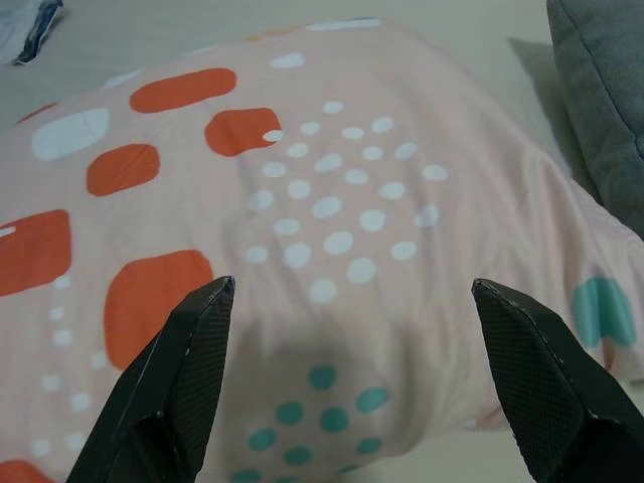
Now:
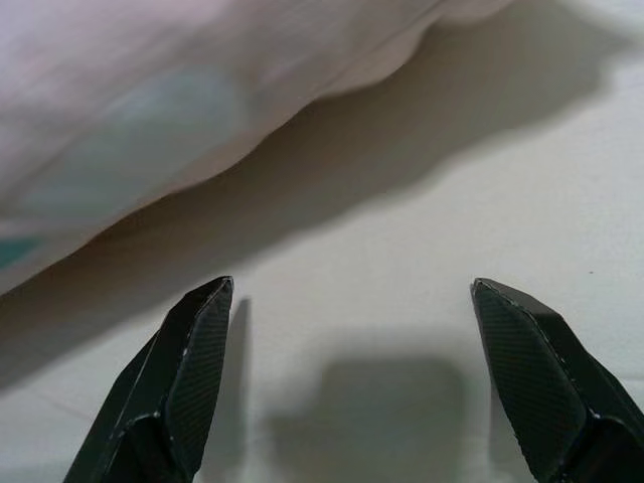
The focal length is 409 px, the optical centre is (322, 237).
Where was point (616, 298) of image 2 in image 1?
out of view
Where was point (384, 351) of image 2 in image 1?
out of view
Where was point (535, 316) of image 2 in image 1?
on the gripper
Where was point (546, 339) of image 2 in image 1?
on the gripper
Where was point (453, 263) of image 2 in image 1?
out of view
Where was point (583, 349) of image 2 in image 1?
on the gripper
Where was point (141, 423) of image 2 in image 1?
on the gripper
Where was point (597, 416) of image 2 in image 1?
on the gripper
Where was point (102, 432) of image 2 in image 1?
on the gripper
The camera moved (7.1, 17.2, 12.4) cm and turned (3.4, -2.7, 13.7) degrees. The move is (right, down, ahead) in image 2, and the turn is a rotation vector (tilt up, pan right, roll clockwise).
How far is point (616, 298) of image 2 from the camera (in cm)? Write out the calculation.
Same point in image 1: out of view, so can't triangulate
Depth by eye ≈ 11.4 cm
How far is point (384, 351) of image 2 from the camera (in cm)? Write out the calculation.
Same point in image 1: out of view, so can't triangulate
Depth by eye ≈ 11.9 cm
